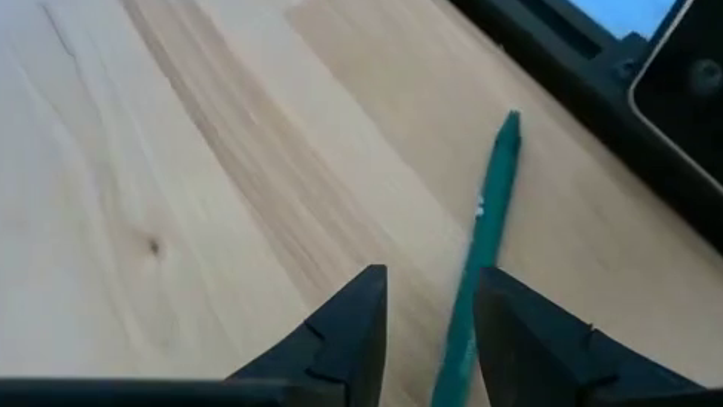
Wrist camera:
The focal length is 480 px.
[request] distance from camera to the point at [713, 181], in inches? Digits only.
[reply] 4
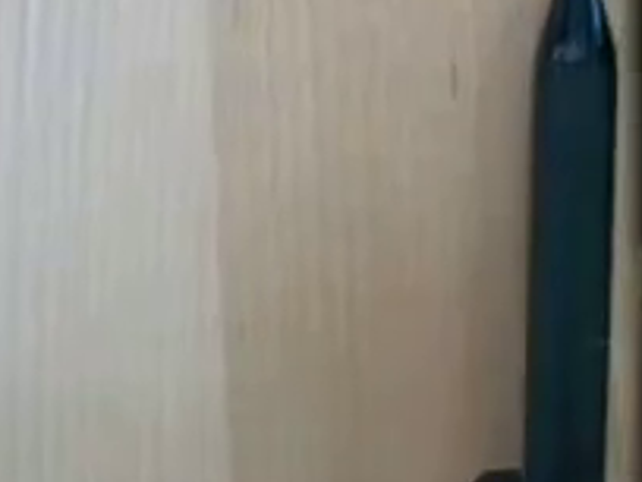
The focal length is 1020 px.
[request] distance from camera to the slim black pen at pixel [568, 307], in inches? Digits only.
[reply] 5
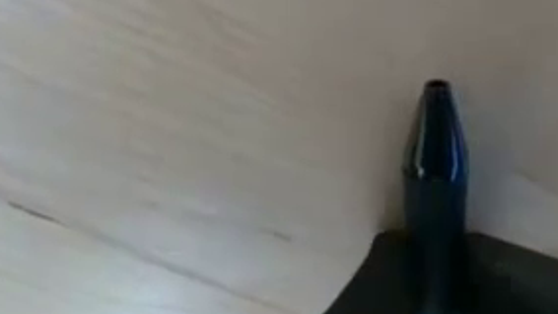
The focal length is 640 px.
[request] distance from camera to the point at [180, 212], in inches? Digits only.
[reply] 4
